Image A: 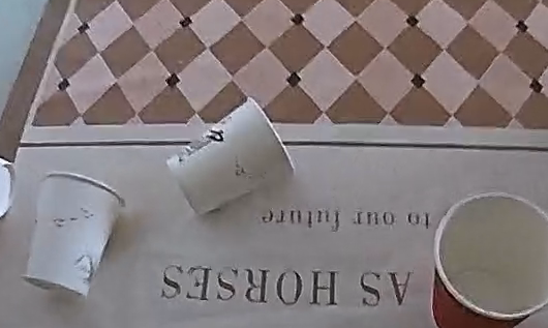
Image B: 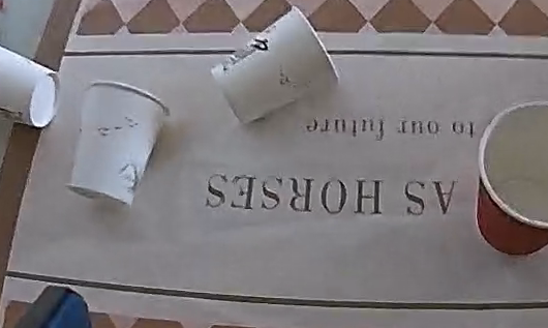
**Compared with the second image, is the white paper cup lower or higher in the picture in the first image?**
lower

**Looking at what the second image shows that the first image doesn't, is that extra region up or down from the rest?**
down

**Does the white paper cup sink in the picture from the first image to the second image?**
no

